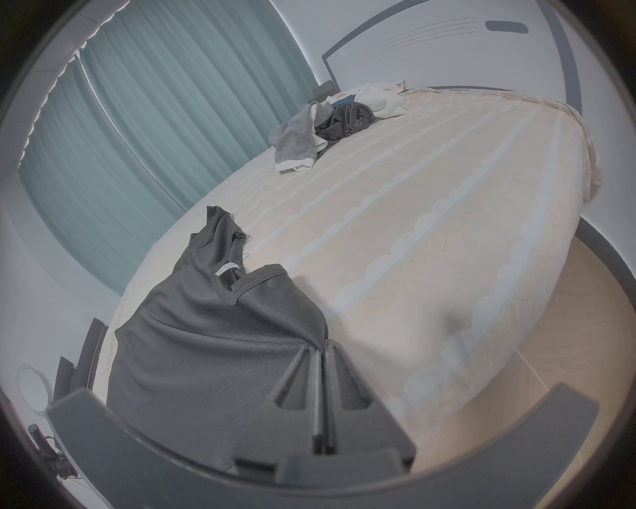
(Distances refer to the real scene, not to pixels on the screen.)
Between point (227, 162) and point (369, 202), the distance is 163.6 cm.
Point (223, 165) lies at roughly 132.7 cm from the camera.
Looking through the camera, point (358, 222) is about 17.4 cm away.
